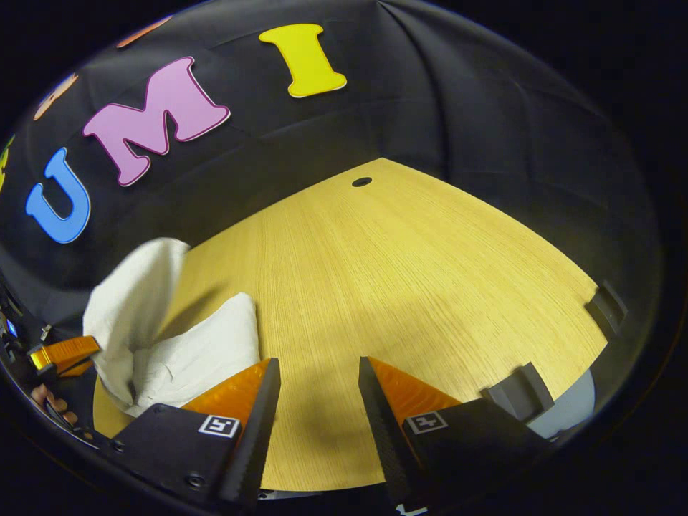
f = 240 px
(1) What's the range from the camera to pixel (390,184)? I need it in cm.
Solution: approx. 53.7 centimetres
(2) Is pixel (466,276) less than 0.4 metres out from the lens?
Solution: yes
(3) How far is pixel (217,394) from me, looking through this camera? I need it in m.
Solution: approx. 0.083 metres
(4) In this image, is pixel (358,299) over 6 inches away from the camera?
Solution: yes
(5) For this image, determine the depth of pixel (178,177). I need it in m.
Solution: approx. 0.487 metres
